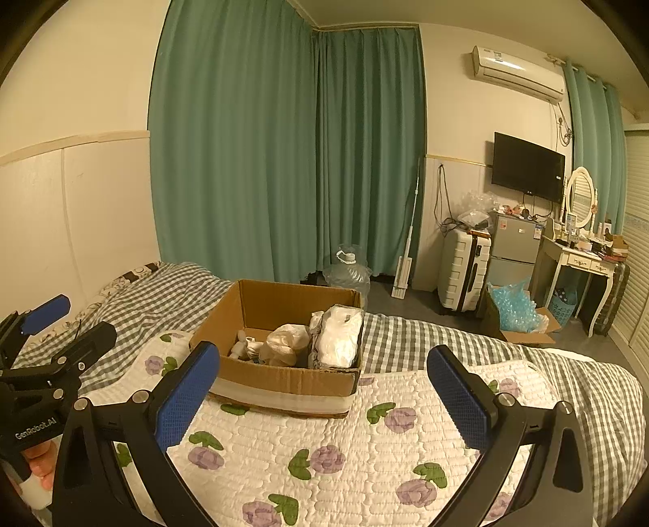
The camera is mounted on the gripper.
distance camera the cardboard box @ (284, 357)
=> Along the camera's viewing axis, the cardboard box @ (284, 357) is 31.9 centimeters out.
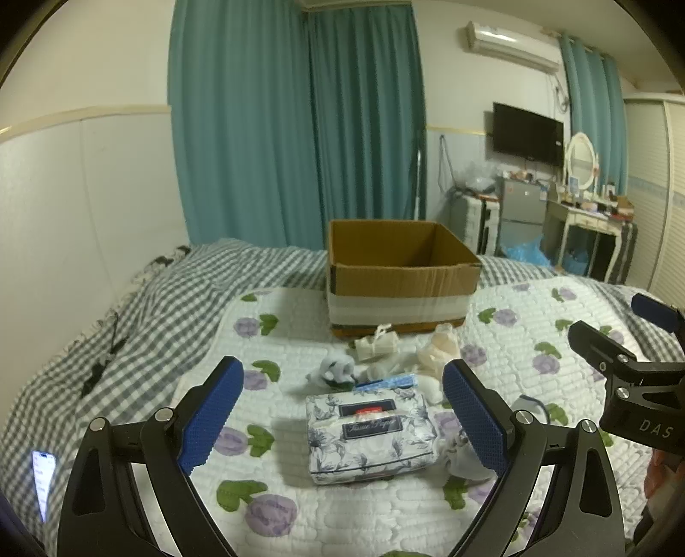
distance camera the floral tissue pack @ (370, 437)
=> Along the camera's viewing axis, the floral tissue pack @ (370, 437) is 19.2 centimeters out.
